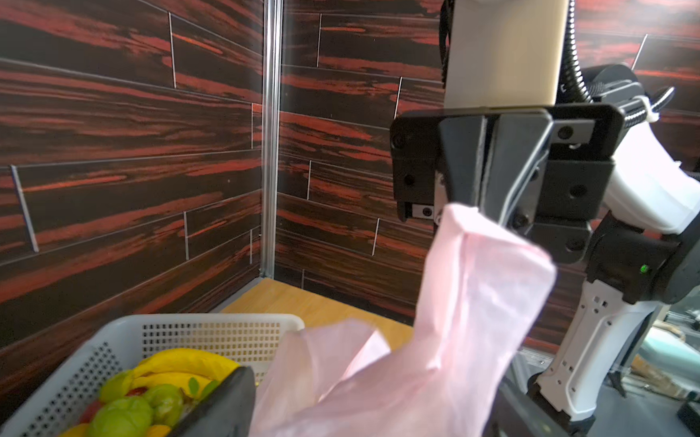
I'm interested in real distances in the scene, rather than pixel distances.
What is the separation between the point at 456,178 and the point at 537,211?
0.06 metres

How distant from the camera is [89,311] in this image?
46.1cm

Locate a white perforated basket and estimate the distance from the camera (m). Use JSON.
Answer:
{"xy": [213, 330], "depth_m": 0.542}

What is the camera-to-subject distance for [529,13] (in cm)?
10.9

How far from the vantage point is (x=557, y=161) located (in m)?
0.12

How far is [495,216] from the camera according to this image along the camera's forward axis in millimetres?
83

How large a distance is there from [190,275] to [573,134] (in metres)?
0.72

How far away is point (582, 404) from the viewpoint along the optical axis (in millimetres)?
358

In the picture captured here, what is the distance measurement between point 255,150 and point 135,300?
43.0cm

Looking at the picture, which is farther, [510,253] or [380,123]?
[380,123]

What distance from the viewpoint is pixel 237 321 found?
0.55 metres

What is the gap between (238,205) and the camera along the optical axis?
2.455 ft

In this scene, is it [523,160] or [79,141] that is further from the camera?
[79,141]

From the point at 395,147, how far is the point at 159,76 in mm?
531

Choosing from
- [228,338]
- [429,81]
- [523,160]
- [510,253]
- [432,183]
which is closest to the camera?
[510,253]

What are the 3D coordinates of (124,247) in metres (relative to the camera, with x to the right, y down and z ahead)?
(-0.394, 0.049, 0.489)

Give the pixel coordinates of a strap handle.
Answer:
(478,276)

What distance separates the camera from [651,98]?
0.19 metres

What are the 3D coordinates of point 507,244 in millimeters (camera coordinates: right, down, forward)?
(37, 6, 61)
